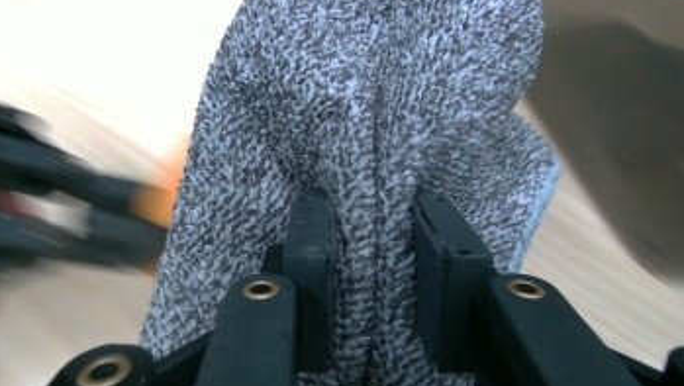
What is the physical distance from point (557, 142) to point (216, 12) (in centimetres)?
25.4

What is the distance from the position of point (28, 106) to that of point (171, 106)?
0.297 ft

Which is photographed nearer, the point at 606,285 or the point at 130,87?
the point at 606,285

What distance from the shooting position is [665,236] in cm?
24.7

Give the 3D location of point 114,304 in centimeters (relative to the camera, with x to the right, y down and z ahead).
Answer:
(-11.5, 5.6, 21.1)

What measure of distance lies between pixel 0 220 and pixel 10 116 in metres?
0.047

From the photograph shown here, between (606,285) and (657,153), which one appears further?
(657,153)

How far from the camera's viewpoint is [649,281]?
0.765 ft

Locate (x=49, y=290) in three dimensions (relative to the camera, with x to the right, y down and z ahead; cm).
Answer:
(-14.9, 5.0, 21.2)

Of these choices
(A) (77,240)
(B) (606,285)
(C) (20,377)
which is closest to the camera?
(A) (77,240)

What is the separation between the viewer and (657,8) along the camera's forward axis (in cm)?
34.3

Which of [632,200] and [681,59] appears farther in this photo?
[681,59]

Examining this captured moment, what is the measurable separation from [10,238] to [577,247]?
0.850 feet

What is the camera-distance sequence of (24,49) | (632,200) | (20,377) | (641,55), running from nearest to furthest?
1. (20,377)
2. (632,200)
3. (24,49)
4. (641,55)

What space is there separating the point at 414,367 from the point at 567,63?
0.965ft

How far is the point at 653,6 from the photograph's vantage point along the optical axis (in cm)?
34.4

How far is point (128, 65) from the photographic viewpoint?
284 mm

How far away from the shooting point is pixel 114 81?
277mm

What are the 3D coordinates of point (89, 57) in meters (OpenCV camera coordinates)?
(-0.173, -0.093, 0.285)

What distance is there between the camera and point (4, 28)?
29.4cm

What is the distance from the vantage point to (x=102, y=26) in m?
0.300

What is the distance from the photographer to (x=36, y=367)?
7.69 inches

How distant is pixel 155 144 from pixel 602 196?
27.0cm
